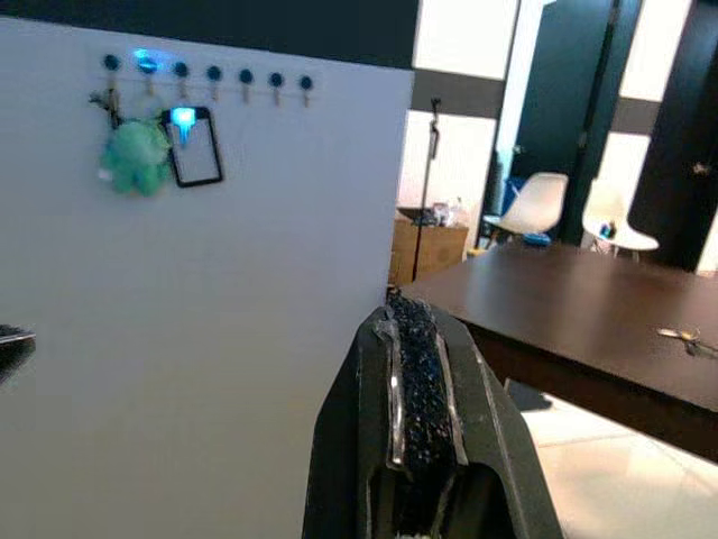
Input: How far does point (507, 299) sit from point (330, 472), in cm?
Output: 83.8 cm
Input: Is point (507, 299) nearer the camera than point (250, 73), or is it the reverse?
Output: point (250, 73)
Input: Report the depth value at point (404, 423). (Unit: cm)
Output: 6.9 cm
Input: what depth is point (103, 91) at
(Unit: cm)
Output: 51.3 cm
